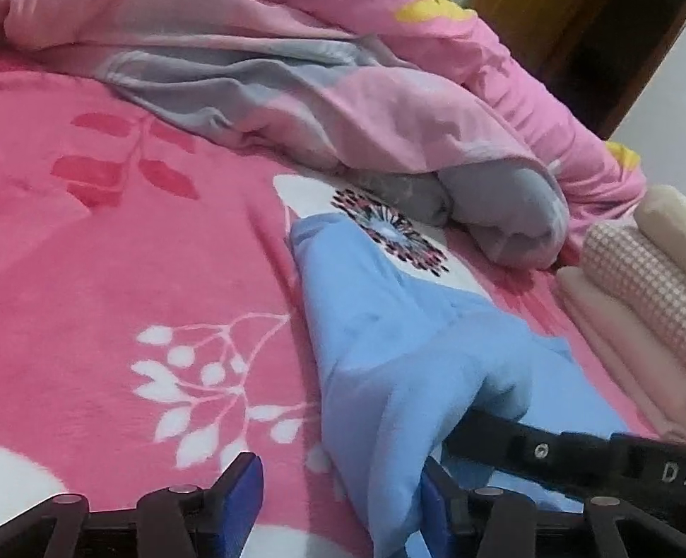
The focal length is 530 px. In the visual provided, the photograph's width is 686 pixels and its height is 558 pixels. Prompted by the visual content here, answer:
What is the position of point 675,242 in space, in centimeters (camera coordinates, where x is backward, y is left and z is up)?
(-56.0, -40.7, 5.6)

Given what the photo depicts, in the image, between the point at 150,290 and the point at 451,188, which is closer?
the point at 150,290

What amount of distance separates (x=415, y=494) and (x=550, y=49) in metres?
2.871

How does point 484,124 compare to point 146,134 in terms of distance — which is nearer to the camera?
point 146,134

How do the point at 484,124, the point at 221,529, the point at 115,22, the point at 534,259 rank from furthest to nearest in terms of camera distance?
the point at 534,259
the point at 484,124
the point at 115,22
the point at 221,529

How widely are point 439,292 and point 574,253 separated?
45.9cm

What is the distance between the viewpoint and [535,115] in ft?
2.244

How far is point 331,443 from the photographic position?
179mm

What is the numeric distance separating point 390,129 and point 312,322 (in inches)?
12.44

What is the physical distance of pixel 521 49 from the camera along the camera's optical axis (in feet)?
7.809

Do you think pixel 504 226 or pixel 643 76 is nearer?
pixel 504 226

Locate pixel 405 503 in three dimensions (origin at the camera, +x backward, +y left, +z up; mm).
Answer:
(-131, -17, -59)

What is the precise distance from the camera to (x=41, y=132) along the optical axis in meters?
0.297

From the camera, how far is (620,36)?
2.165 m

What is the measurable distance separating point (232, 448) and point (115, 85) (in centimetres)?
37.4

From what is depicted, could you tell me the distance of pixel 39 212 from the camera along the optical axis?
222 mm

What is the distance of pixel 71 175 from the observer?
27.4 centimetres

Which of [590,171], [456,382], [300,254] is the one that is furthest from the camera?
[590,171]

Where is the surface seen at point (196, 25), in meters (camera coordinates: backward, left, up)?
(-0.423, 0.128, 0.229)

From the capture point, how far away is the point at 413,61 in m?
0.565

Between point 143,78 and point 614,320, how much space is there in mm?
598

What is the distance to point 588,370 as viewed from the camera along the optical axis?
1.744 feet

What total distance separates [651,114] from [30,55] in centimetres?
215.5
